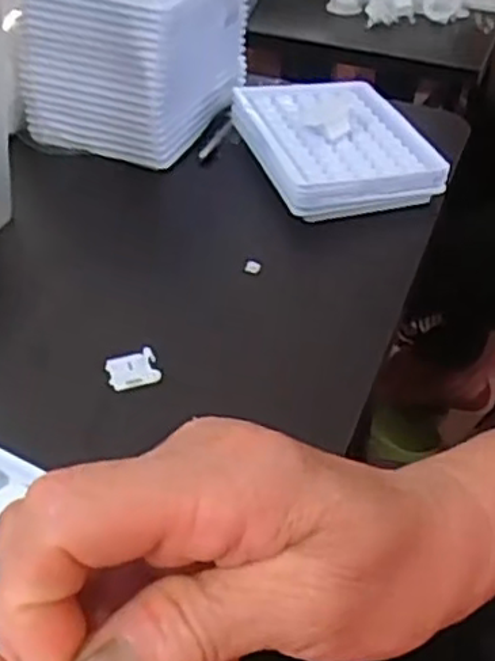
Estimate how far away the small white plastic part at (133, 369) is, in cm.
36.1
